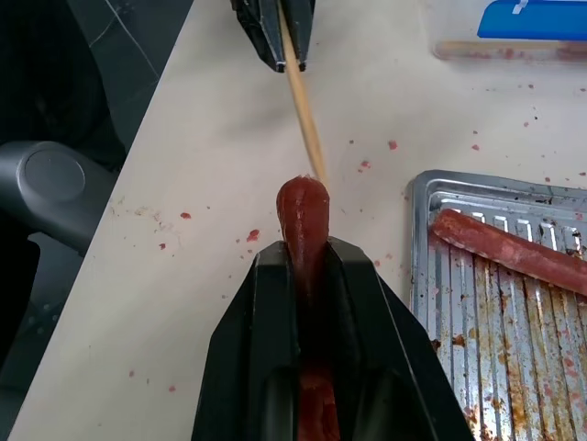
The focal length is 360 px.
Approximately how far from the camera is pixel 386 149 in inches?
9.36

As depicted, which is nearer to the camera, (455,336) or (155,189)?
(455,336)

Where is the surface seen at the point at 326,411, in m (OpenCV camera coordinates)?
(0.009, 0.043, 0.081)

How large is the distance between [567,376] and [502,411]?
36mm

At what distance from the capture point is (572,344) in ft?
0.570

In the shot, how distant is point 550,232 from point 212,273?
0.189 meters

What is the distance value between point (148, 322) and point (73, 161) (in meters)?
0.268

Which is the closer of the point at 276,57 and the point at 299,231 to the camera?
the point at 299,231

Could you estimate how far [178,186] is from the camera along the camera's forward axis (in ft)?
0.740

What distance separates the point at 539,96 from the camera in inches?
10.28

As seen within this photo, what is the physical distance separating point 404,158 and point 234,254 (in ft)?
0.409

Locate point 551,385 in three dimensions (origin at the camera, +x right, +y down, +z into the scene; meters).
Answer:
(0.122, 0.077, 0.166)

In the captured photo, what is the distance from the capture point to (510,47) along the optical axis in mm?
278

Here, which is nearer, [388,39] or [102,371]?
[102,371]

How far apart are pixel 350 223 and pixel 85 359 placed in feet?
0.511

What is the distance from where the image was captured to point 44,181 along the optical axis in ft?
1.148

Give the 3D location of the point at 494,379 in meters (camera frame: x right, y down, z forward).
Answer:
(0.097, 0.076, 0.169)

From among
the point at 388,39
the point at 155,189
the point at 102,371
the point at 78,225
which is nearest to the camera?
the point at 102,371

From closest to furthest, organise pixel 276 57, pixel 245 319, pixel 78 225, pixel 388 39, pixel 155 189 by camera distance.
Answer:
pixel 245 319
pixel 276 57
pixel 155 189
pixel 388 39
pixel 78 225

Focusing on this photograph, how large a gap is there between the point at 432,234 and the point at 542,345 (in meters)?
0.074

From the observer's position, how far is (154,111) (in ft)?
0.835

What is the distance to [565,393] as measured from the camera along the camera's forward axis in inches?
6.45

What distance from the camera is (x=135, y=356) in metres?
0.178
